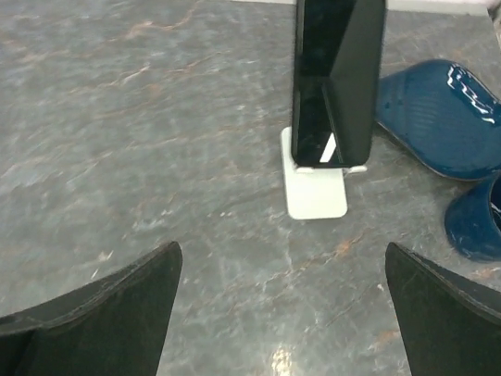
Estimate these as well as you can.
Which side, left or right, should the arm veer to avoid clipping the phone?
A) right
B) left
B
Where should a robot be, right or left of the phone, to pull it away from the side edge of the picture it's nearest?
A) right
B) left
B
